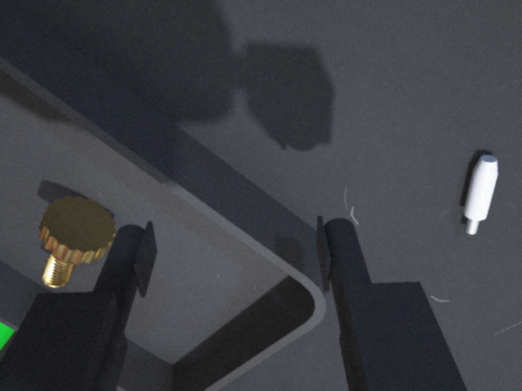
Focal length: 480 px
Determine if the end effector, advanced 0.7 inches along its pointing direction, would still be short of the plug. Yes or no?
Answer: yes
whats the distance gripper tips -> the bolt
[inches] No need to be exact.
Answer: 4 inches
sideways and vertical correction to aim the gripper at the spot at (x=280, y=296), in inches? No need to be exact.
Answer: right: 1 inch and down: 4 inches
Compute the x-y correction (gripper frame, no approach) needed to point the gripper at the tray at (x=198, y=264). [inches] No need to be exact.
Answer: left: 1 inch and down: 3 inches
how about the spot at (x=62, y=271), up or down from the gripper axis in the gripper cam?
Answer: down
tcp to the tray along the approach axis, how far
[inches] No need to be exact.
Answer: 3 inches
